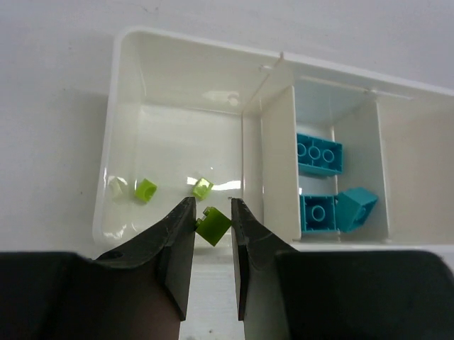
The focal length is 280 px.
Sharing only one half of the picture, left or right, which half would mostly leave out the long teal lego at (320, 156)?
left

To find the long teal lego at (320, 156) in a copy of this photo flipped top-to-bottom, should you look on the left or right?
right

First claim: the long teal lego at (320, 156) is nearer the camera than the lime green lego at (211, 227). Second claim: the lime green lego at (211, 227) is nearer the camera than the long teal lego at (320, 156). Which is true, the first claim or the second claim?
the second claim

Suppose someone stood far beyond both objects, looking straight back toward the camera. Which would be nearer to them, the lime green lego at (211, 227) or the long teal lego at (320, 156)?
the long teal lego

